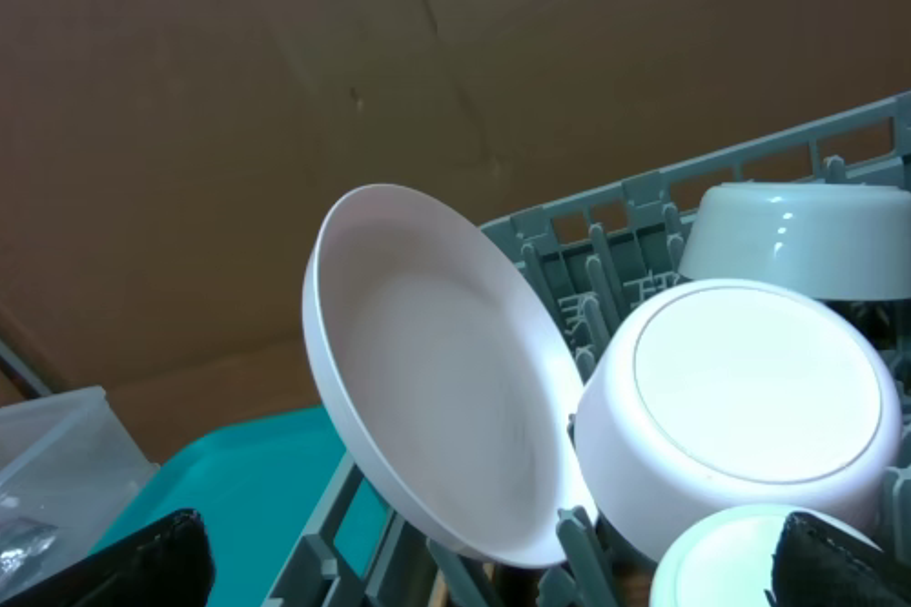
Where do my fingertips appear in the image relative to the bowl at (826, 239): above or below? Below
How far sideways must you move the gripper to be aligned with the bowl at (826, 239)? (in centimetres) right 14.3
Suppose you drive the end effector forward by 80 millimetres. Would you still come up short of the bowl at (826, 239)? Yes
